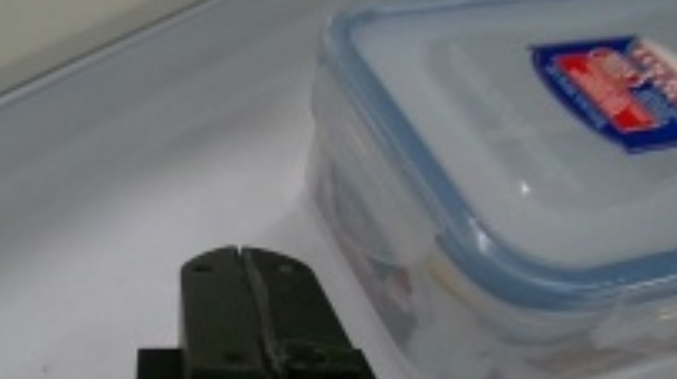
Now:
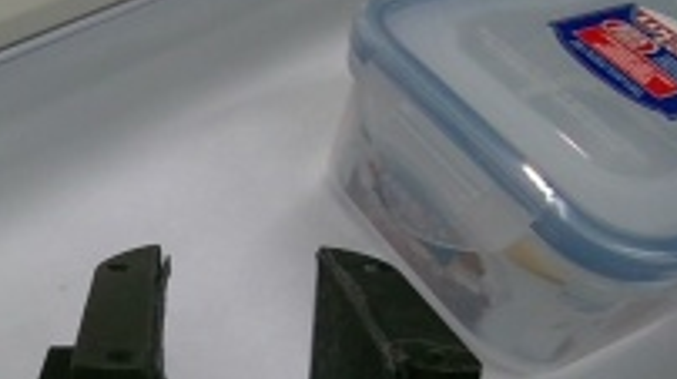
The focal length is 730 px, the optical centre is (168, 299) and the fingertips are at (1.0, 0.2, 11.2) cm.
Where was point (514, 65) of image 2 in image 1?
[473, 85]
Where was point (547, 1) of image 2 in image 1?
[537, 26]
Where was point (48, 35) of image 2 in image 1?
[29, 86]
